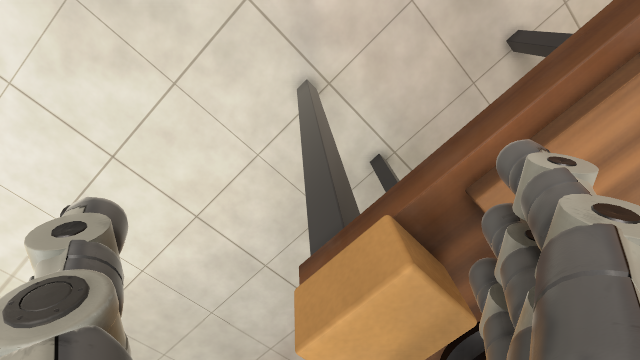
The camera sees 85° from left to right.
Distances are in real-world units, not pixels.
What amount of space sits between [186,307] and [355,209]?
1.235 metres

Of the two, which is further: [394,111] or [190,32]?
[394,111]

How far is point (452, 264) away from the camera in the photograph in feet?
0.924

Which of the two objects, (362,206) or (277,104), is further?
(362,206)

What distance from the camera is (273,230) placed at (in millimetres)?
1257

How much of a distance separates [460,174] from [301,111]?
22.65 inches

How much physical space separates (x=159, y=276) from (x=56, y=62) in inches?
30.66

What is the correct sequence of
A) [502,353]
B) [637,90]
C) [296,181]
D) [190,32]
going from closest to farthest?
[502,353] < [637,90] < [190,32] < [296,181]

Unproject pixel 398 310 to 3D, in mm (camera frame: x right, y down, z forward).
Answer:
(49, 81, 216)

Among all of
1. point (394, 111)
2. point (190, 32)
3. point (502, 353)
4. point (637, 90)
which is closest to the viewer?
point (502, 353)

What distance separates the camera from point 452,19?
997 millimetres

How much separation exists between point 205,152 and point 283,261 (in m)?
0.503

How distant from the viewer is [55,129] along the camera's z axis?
3.427 feet

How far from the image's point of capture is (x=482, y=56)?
41.28 inches

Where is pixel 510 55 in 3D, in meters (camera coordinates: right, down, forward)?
(0.577, -0.377, 1.054)

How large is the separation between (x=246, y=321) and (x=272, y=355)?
0.768ft

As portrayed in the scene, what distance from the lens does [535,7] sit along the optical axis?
1000mm

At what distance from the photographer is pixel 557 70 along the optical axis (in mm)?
230

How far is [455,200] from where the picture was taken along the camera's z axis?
25.5cm

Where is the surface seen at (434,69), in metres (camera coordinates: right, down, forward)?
(0.347, -0.335, 1.054)

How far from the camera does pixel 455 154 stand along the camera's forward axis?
25.2cm

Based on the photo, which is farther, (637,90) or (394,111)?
(394,111)

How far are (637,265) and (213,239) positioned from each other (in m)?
1.283
